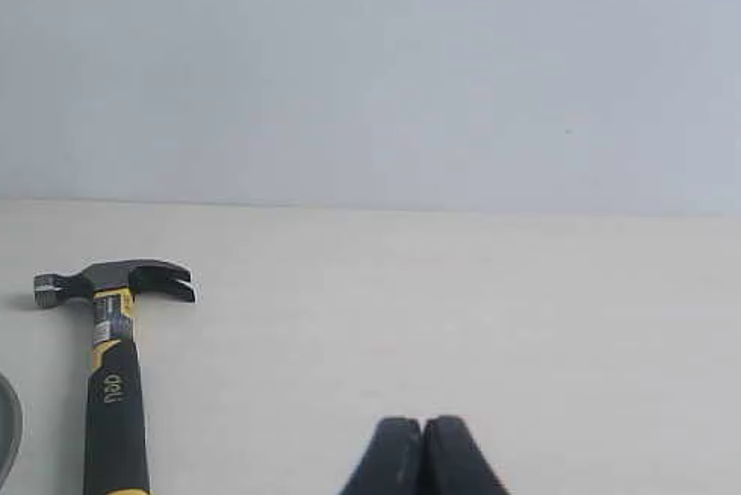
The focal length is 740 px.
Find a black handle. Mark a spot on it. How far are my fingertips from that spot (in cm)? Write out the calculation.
Where the fingertips would meet: at (427, 473), depth ~ 12.0 cm
Black handle: at (115, 460), depth ~ 35.9 cm
Ahead = object depth - fingertip depth = 35.9 - 12.0 = 23.9 cm
Right of the fingertips ~ -14.6 cm
Down from the fingertips ~ 6.0 cm
Straight-line distance = sqrt(ahead**2 + right**2 + down**2) = sqrt(23.9**2 + (-14.6)**2 + 6.0**2) = 28.6 cm
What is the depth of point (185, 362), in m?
0.474
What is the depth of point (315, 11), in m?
0.607
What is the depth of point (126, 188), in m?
0.707
